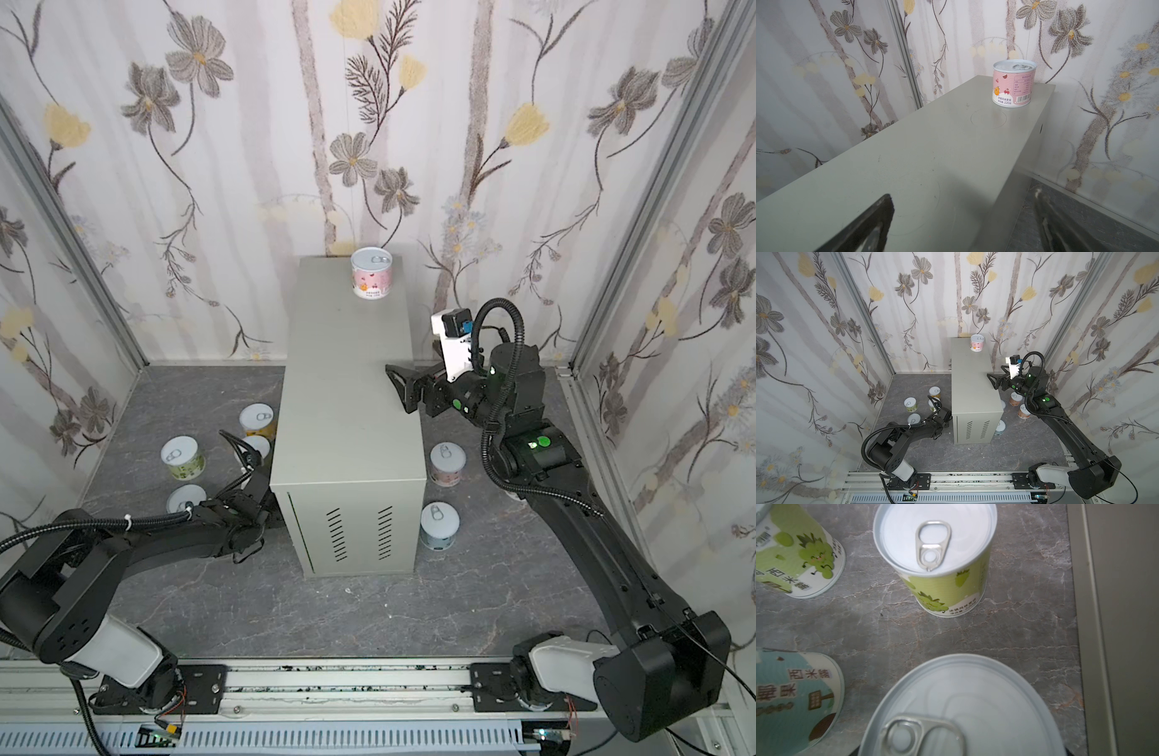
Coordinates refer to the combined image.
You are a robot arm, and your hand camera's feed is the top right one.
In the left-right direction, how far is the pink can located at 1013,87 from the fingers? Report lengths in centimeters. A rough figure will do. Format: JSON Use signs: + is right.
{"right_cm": 9}
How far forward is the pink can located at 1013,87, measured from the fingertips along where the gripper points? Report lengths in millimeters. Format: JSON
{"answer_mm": 180}
